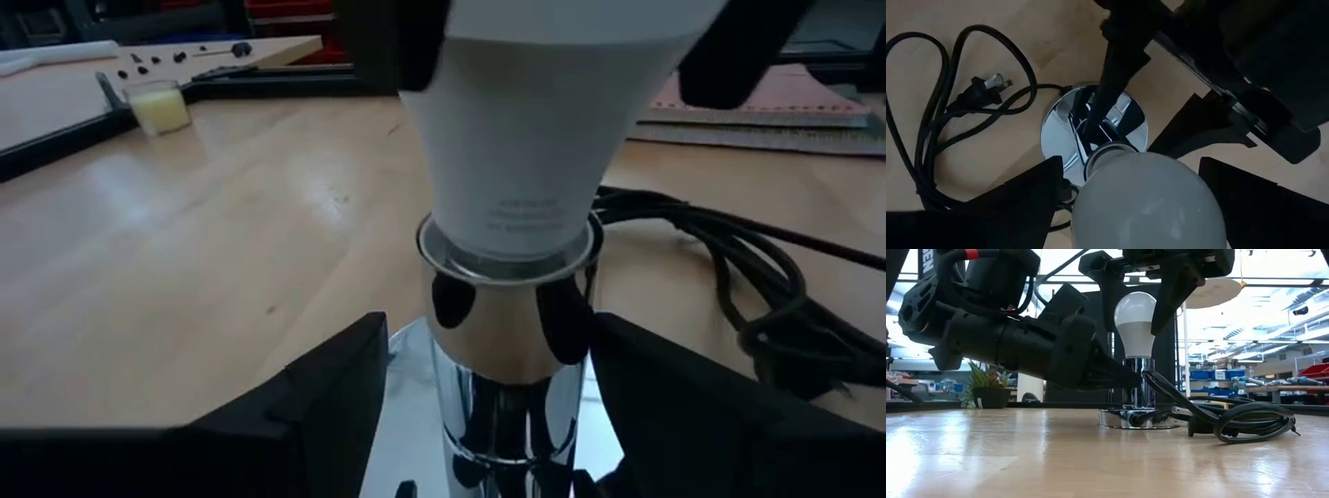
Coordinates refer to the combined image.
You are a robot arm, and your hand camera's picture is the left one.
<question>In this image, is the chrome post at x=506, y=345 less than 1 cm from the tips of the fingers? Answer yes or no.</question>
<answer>no</answer>
